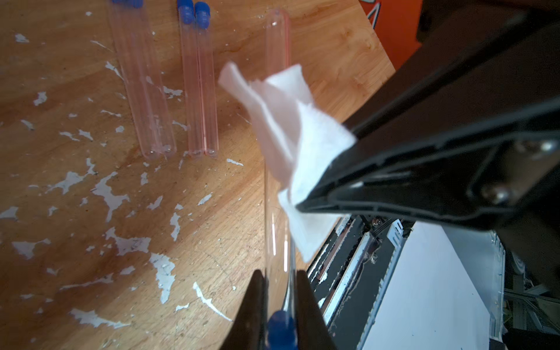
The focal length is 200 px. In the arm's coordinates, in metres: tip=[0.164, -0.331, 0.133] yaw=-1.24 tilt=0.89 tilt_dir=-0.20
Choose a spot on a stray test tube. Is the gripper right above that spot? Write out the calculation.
Stray test tube: pixel (195, 133)
Spot straight below the gripper: (220, 253)
Error right in the picture ≈ -0.035 m
Error up in the picture ≈ 0.108 m
Picture right, in the arm's axes = (cos(yaw), sin(yaw)) = (cos(-1.24), sin(-1.24)) = (0.325, -0.946)
Picture up, in the arm's axes = (-sin(yaw), cos(yaw)) = (0.946, 0.325)
Move = error right × picture right + error up × picture up = -0.035 × (0.325, -0.946) + 0.108 × (0.946, 0.325) = (0.091, 0.068) m
Target = tip + move = (0.164, -0.331) + (0.091, 0.068) = (0.255, -0.263) m
Distance to move = √(0.091² + 0.068²) = 0.114 m
Lined up (within 0.02 m)? 0.114 ≥ 0.02, so no
